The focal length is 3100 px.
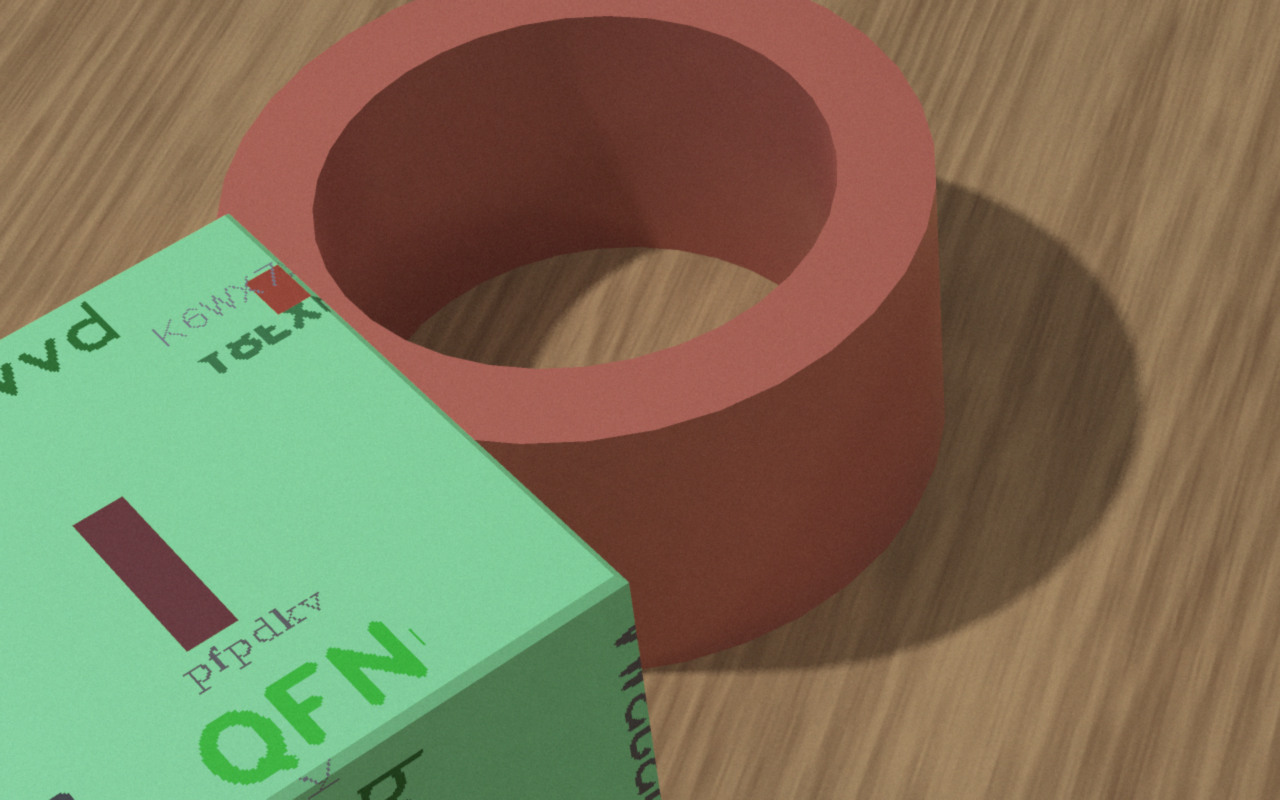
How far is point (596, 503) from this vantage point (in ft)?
1.371

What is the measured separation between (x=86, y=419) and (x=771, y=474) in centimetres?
16.9

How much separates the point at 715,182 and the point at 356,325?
8.3 centimetres

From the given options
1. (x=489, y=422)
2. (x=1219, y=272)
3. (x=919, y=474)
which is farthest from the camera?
(x=1219, y=272)

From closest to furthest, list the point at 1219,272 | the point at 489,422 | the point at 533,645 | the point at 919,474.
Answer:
the point at 533,645 < the point at 489,422 < the point at 919,474 < the point at 1219,272

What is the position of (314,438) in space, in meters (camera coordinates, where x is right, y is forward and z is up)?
(-0.028, 0.265, -0.003)

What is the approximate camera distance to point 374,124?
0.467m

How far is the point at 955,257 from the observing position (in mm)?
497

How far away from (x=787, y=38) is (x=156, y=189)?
0.124 meters

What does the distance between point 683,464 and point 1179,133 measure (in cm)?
13.9

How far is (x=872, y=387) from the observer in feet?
1.411

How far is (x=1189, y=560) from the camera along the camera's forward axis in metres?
0.448

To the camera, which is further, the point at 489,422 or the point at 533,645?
the point at 489,422

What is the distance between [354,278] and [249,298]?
196mm

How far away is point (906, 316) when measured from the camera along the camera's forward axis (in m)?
0.432

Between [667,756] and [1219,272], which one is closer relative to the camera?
[667,756]

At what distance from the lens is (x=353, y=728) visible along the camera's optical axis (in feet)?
0.793

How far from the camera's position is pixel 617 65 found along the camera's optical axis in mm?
479

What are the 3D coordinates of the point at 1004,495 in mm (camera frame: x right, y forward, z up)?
(54, 460, -14)

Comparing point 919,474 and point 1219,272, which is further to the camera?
point 1219,272

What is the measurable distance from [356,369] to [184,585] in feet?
0.089

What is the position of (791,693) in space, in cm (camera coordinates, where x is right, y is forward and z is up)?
(2.1, 43.8, -4.1)

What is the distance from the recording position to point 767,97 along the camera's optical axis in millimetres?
468
